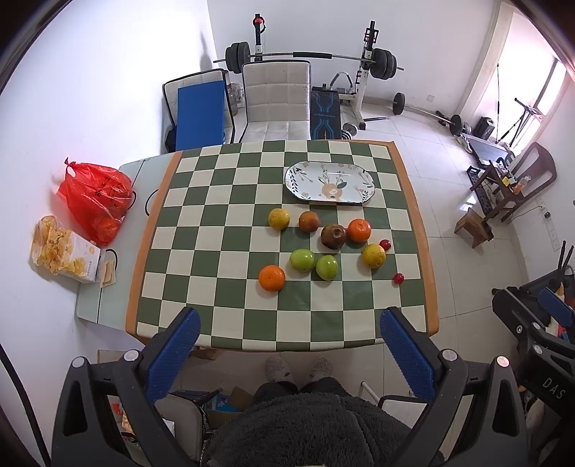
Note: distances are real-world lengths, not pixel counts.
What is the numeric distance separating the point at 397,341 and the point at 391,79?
8.841 feet

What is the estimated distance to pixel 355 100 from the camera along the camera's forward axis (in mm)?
1843

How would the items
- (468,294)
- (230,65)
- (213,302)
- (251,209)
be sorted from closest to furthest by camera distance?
(213,302), (251,209), (468,294), (230,65)

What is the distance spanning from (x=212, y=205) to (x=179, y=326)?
1.886 ft

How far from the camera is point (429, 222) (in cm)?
138.4

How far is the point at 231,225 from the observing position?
23.02 inches

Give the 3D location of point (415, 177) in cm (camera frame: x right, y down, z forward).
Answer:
(105.5, -55.1, 156.3)

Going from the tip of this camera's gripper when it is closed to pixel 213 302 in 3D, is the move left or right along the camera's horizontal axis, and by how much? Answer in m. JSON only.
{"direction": "left", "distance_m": 0.185}

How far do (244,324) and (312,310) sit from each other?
0.528 ft

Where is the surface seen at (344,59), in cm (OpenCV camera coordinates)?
(54.6, -183.6, 157.0)

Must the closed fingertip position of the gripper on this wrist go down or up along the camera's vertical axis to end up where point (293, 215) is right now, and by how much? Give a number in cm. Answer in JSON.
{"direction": "up", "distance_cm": 11.2}

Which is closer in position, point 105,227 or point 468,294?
point 105,227

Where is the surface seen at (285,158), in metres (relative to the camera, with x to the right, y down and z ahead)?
(-0.015, -0.280, 0.688)

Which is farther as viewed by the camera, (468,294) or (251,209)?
(468,294)

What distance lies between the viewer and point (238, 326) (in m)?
0.47

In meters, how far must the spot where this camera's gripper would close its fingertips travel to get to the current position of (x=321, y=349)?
0.39

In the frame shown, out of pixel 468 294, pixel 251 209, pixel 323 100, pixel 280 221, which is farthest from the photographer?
pixel 323 100

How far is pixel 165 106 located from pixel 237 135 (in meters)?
0.52

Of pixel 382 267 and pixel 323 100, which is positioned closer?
pixel 382 267

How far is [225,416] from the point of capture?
772 mm

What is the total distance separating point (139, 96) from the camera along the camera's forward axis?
735 mm

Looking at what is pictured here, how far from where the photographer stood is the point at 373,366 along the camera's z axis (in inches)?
39.48

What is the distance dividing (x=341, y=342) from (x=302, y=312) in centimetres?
11.6

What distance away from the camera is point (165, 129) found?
41.62 inches

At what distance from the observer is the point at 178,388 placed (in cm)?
93.4

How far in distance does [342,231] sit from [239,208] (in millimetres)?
291

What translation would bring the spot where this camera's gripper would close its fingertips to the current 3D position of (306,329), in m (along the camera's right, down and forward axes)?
(0.039, 0.161, 0.341)
